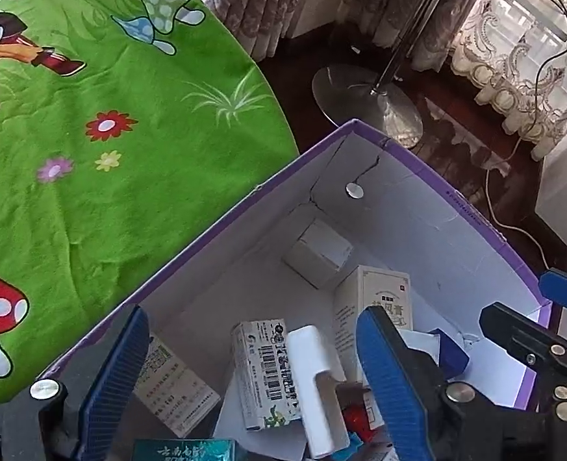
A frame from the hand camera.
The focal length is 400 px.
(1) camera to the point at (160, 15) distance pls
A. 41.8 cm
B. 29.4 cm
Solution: B
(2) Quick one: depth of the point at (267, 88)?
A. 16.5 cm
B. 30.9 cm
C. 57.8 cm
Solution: B
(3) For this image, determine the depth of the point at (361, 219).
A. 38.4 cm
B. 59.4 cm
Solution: A
